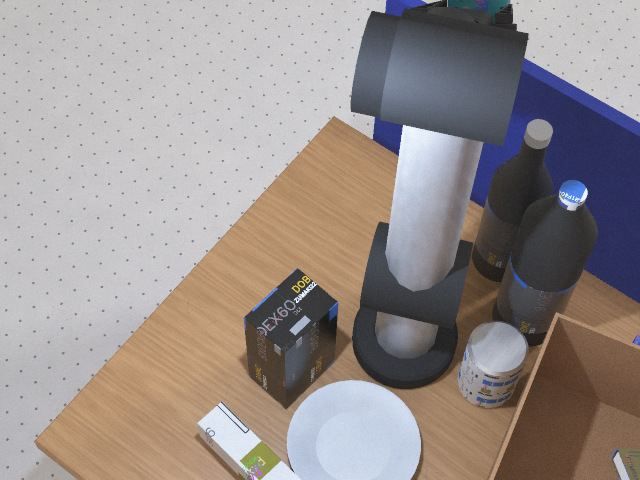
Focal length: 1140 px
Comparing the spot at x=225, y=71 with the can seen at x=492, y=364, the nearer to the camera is the can seen at x=492, y=364.
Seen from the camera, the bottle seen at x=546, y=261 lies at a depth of 1.3 meters.
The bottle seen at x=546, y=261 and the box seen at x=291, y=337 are 0.3 meters apart.
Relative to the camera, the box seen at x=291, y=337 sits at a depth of 1.3 meters.
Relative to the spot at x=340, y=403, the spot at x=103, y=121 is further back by 1.1 meters.
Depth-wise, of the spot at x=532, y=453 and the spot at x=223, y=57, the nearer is the spot at x=532, y=453.
